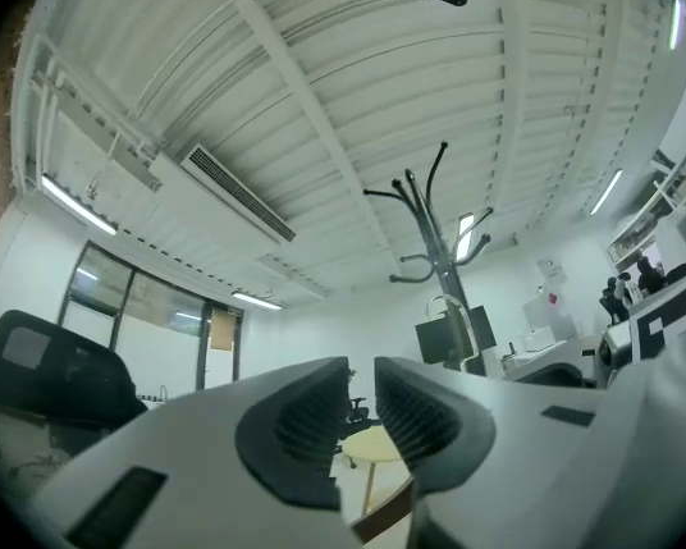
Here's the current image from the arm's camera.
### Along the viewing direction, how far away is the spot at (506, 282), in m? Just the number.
5.35

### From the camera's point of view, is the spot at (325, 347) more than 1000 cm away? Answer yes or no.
No.

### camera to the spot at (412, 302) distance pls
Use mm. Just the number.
6556

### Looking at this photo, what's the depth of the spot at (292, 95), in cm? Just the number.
188

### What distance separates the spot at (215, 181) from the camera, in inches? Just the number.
97

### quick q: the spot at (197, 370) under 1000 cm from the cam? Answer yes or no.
Yes.

